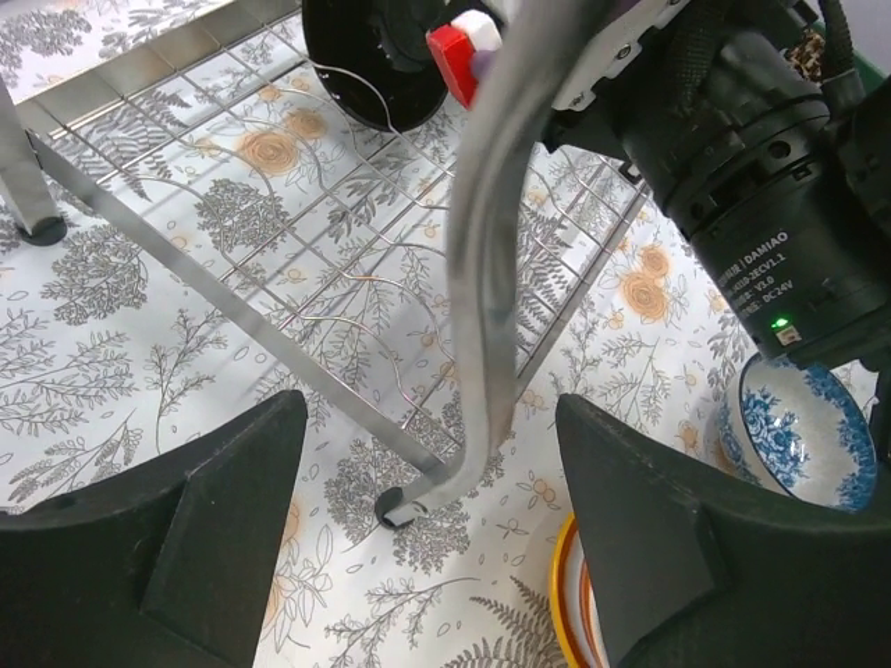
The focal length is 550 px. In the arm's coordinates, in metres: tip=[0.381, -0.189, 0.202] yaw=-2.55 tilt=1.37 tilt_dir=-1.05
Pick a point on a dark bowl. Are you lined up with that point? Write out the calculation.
Dark bowl: at (366, 38)
Going straight down, the gripper lands at: (329, 514)
Error right in the picture ≈ -0.015 m, after correcting for the viewing angle (in raw pixels, the point is right of the landing spot)
Error up in the picture ≈ 0.291 m
Picture right, in the arm's axes = (cos(yaw), sin(yaw)) = (cos(-2.55), sin(-2.55)) = (-0.830, -0.558)
Picture up, in the arm's axes = (-sin(yaw), cos(yaw)) = (0.558, -0.830)
Move = error right × picture right + error up × picture up = -0.015 × (-0.830, -0.558) + 0.291 × (0.558, -0.830) = (0.175, -0.233) m
New position = tip + move = (0.381, -0.189) + (0.175, -0.233) = (0.556, -0.422) m
Distance to move = √(0.175² + (-0.233)²) = 0.291 m
Lined up (within 0.02 m)? 0.291 ≥ 0.02, so no
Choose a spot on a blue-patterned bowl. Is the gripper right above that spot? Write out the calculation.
Blue-patterned bowl: at (794, 430)
Going straight down, the gripper lands at: (329, 514)
Error right in the picture ≈ 0.348 m
Error up in the picture ≈ 0.079 m
Picture right, in the arm's axes = (cos(yaw), sin(yaw)) = (cos(-2.55), sin(-2.55)) = (-0.830, -0.558)
Picture up, in the arm's axes = (-sin(yaw), cos(yaw)) = (0.558, -0.830)
Move = error right × picture right + error up × picture up = 0.348 × (-0.830, -0.558) + 0.079 × (0.558, -0.830) = (-0.245, -0.260) m
New position = tip + move = (0.381, -0.189) + (-0.245, -0.260) = (0.136, -0.449) m
Distance to move = √((-0.245)² + (-0.260)²) = 0.357 m
Lined up (within 0.02 m)? 0.357 ≥ 0.02, so no
